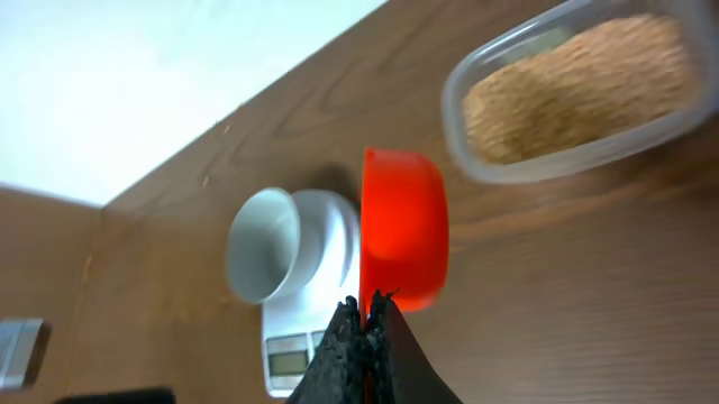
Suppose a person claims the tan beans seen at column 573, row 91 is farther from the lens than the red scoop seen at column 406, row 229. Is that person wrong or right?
Right.
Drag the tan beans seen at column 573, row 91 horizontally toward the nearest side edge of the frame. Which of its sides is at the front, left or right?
Right.
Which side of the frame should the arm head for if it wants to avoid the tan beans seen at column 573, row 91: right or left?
Left.
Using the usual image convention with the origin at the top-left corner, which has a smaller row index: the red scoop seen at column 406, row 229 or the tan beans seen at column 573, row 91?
The tan beans.
